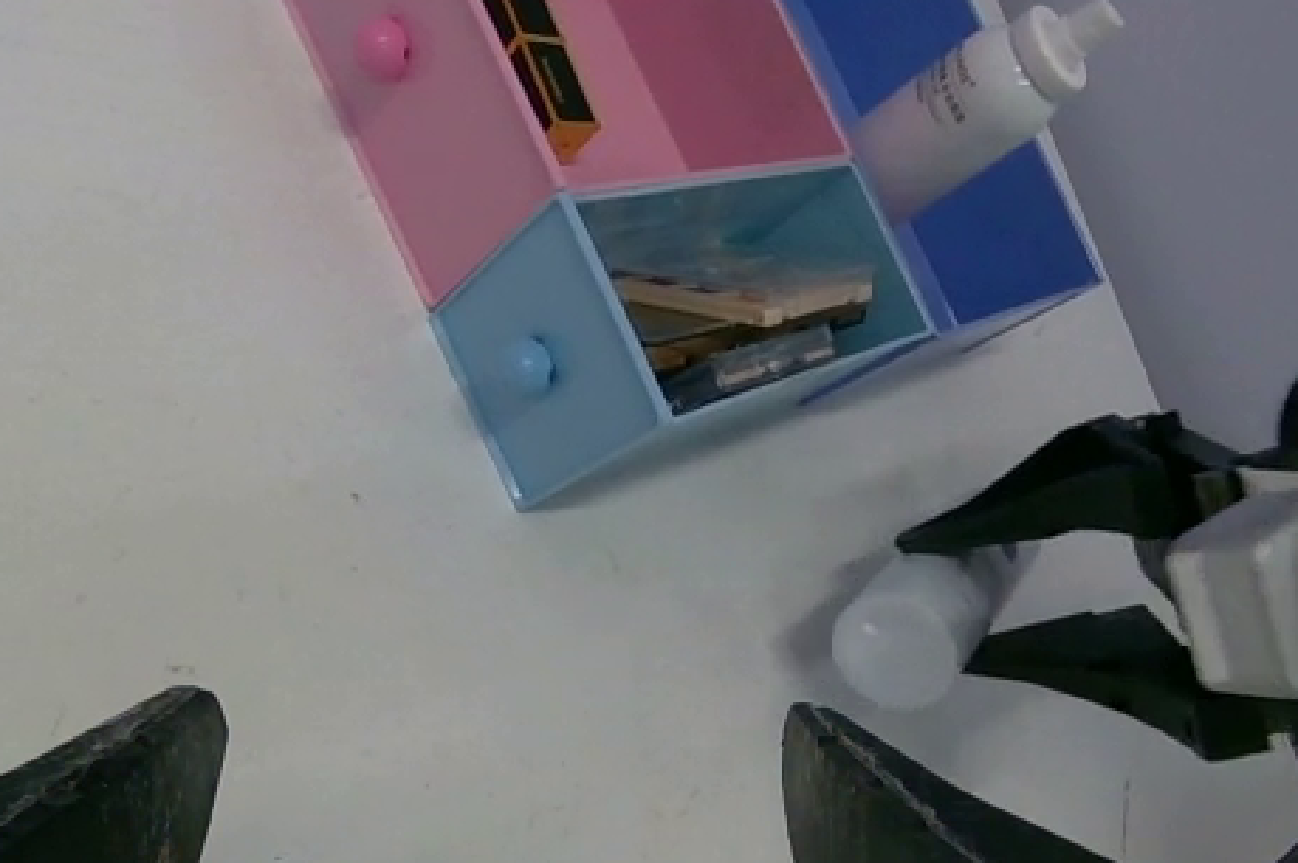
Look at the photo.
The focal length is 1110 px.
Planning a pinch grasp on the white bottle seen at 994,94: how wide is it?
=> about 4.3 centimeters
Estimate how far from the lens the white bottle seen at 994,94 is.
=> about 39.9 centimeters
